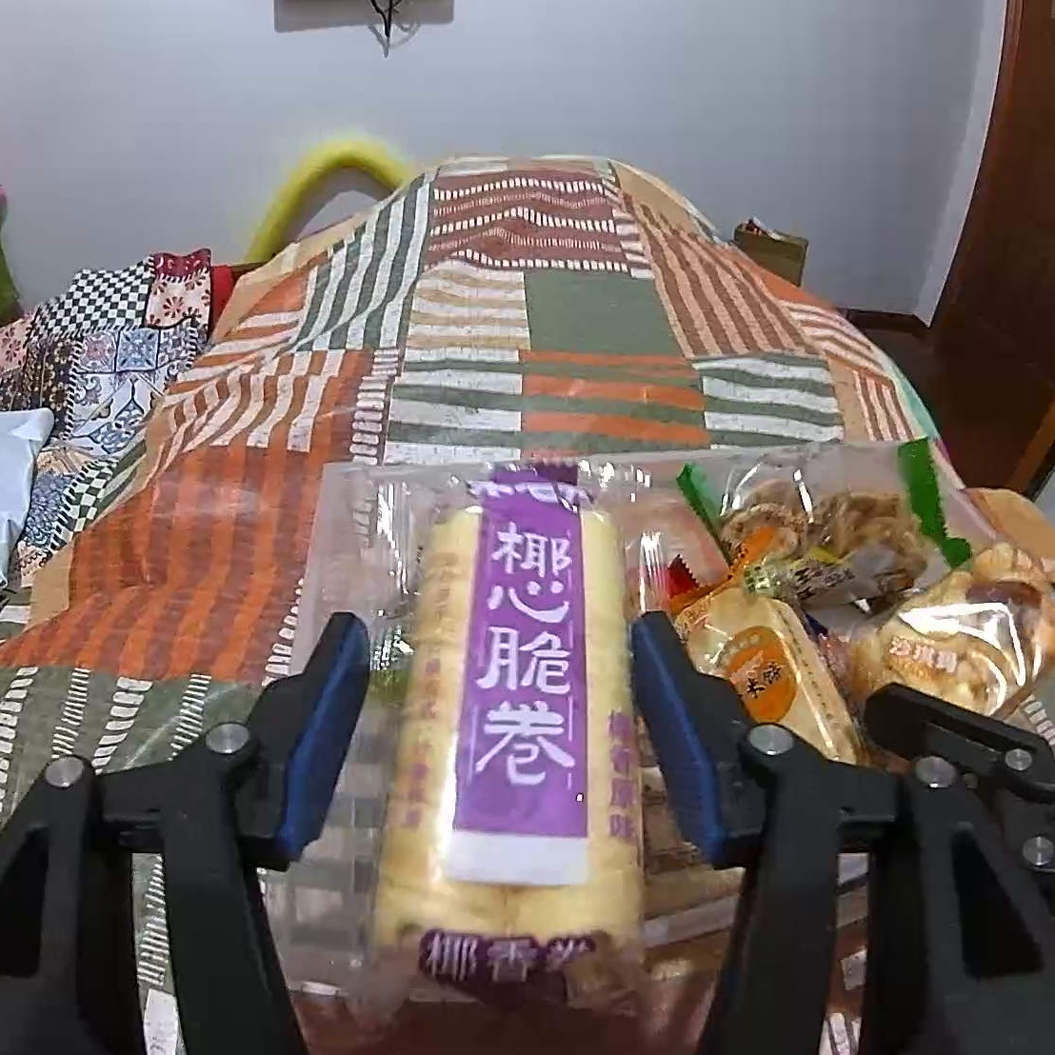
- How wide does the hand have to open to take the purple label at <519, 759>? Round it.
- 0.02 metres
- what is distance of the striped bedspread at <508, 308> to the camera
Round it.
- 0.42 metres
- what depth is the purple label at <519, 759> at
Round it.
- 0.09 metres
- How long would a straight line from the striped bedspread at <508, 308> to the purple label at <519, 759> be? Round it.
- 0.37 metres
